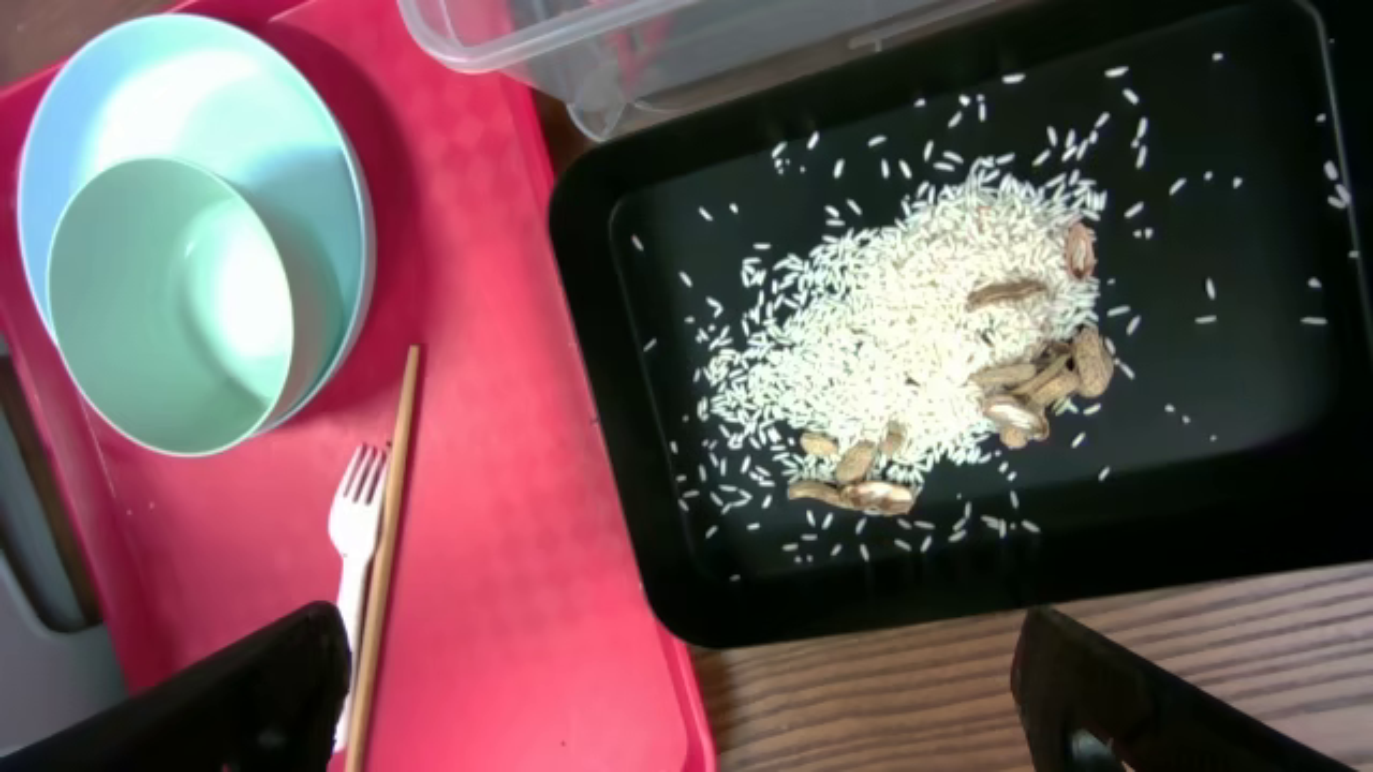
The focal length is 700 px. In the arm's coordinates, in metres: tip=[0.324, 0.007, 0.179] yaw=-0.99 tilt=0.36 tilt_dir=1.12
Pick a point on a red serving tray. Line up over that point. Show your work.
Red serving tray: at (537, 672)
Where the gripper would land: (773, 418)
Error right in the image ~ -0.105 m
Error up in the image ~ -0.122 m
Image right, in the arm's axes = (cos(yaw), sin(yaw)) = (cos(-0.99), sin(-0.99)) = (0.549, -0.836)
Image up, in the arm's axes = (-sin(yaw), cos(yaw)) = (0.836, 0.549)
Move = error right * image right + error up * image up = -0.105 * (0.549, -0.836) + (-0.122) * (0.836, 0.549) = (-0.160, 0.021) m
New position = tip + move = (0.324, 0.007) + (-0.160, 0.021) = (0.164, 0.028) m
Distance to move = sqrt((-0.160)**2 + 0.021**2) = 0.161 m
Lined up to begin with (within 0.02 m)? 0.161 >= 0.02, so no
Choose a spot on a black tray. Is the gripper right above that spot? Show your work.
Black tray: at (1236, 505)
Where the gripper would land: (773, 418)
Error right in the image ~ 0.164 m
Error up in the image ~ -0.025 m
Image right, in the arm's axes = (cos(yaw), sin(yaw)) = (cos(-0.99), sin(-0.99)) = (0.549, -0.836)
Image up, in the arm's axes = (-sin(yaw), cos(yaw)) = (0.836, 0.549)
Move = error right * image right + error up * image up = 0.164 * (0.549, -0.836) + (-0.025) * (0.836, 0.549) = (0.069, -0.151) m
New position = tip + move = (0.324, 0.007) + (0.069, -0.151) = (0.393, -0.144) m
Distance to move = sqrt(0.069**2 + (-0.151)**2) = 0.166 m
Lined up (within 0.02 m)? 0.166 >= 0.02, so no
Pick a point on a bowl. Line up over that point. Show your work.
Bowl: at (194, 333)
Where the gripper would land: (773, 418)
Error right in the image ~ -0.270 m
Error up in the image ~ 0.031 m
Image right, in the arm's axes = (cos(yaw), sin(yaw)) = (cos(-0.99), sin(-0.99)) = (0.549, -0.836)
Image up, in the arm's axes = (-sin(yaw), cos(yaw)) = (0.836, 0.549)
Move = error right * image right + error up * image up = -0.270 * (0.549, -0.836) + 0.031 * (0.836, 0.549) = (-0.122, 0.243) m
New position = tip + move = (0.324, 0.007) + (-0.122, 0.243) = (0.202, 0.250) m
Distance to move = sqrt((-0.122)**2 + 0.243**2) = 0.272 m
Lined up to begin with (within 0.02 m)? 0.272 >= 0.02, so no
